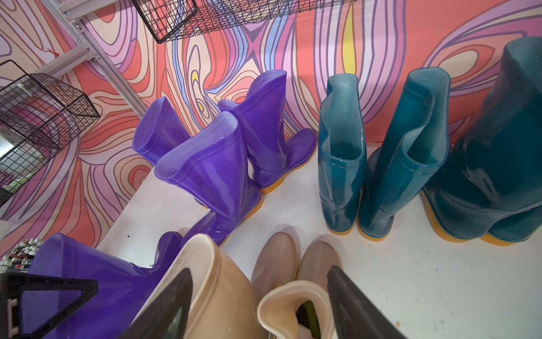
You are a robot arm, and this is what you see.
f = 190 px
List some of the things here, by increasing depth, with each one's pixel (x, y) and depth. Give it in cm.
- beige rubber boot: [277, 311], 15.9 cm
- beige rubber boot: [223, 304], 18.1 cm
- teal rubber boot: [415, 145], 21.8 cm
- teal rubber boot: [342, 156], 23.3 cm
- purple rubber boot: [124, 286], 29.2 cm
- purple rubber boot: [211, 165], 32.2 cm
- beige rubber boot: [276, 265], 36.9 cm
- purple rubber boot: [260, 117], 37.0 cm
- purple rubber boot: [160, 130], 38.3 cm

